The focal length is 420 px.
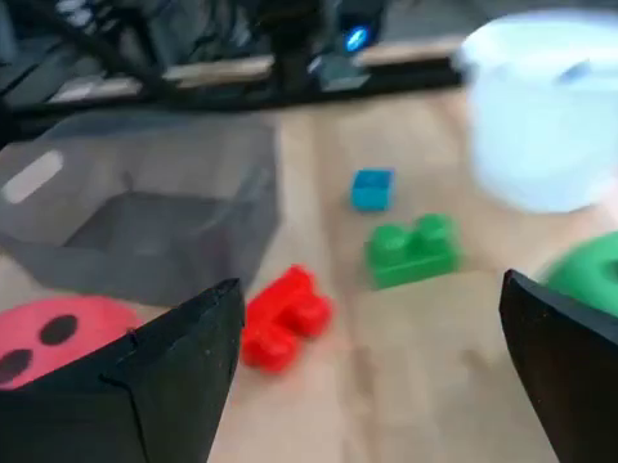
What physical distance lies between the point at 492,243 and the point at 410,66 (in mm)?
317

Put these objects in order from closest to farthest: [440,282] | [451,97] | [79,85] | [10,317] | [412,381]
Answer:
[10,317] → [412,381] → [440,282] → [451,97] → [79,85]

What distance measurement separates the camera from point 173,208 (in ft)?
1.275

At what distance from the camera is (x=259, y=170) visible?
289 millimetres

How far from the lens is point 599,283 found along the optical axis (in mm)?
176

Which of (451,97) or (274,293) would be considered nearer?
(274,293)

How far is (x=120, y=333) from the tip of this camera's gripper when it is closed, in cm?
14.7

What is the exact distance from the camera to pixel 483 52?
323mm

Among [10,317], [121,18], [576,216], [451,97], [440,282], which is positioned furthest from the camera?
[121,18]

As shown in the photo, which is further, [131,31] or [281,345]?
[131,31]

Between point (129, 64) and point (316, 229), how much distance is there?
12.08 inches

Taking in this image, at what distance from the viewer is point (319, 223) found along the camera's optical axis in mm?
352

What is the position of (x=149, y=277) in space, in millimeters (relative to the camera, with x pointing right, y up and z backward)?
(-102, -29, -278)

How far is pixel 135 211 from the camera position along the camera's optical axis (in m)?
0.393

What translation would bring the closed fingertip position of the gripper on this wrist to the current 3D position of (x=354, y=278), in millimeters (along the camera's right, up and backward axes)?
(15, -17, -195)

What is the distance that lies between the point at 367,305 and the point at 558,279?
0.124m

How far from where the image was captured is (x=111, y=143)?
38.5cm

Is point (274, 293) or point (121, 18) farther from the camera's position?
point (121, 18)

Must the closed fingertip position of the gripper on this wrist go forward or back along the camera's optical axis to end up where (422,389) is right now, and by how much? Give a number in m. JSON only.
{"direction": "forward", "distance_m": 0.127}

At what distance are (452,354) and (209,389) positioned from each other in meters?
0.199

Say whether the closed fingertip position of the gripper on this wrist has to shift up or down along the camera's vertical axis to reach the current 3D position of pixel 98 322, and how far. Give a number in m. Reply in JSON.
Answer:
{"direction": "down", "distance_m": 0.025}

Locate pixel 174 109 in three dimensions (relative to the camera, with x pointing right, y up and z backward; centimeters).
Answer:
(-15.9, 14.6, -51.1)

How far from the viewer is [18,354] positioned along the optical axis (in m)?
0.192

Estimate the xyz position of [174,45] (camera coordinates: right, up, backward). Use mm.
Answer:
(-482, 671, -1535)

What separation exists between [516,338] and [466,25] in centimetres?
334.9

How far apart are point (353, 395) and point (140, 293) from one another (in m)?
0.161

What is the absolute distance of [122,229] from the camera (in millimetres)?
376
